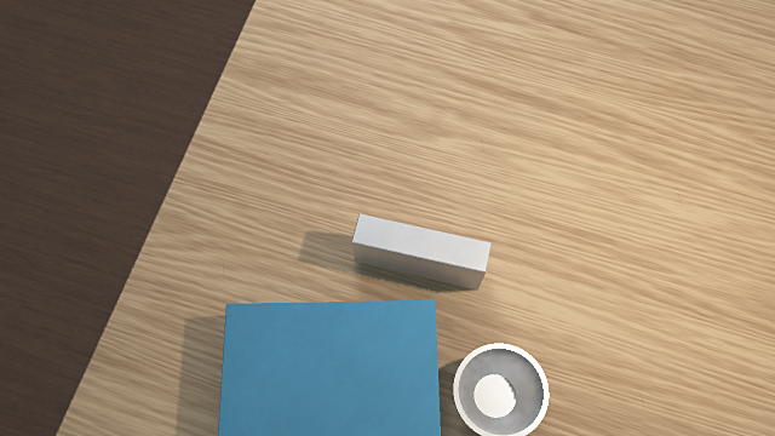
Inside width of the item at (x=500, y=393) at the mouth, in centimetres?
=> 7.7
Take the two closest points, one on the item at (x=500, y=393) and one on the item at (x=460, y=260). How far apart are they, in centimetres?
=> 6.3
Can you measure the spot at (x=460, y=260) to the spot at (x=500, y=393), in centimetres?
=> 13.6
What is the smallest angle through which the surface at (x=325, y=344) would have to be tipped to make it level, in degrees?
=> 0
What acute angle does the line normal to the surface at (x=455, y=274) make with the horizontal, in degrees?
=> 0
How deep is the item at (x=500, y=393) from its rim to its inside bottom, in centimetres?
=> 4.0
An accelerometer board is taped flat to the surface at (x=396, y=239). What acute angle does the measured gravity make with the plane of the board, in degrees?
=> 90
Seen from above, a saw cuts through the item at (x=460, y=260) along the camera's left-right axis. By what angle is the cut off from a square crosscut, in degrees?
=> 75
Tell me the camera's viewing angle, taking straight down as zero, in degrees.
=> 20
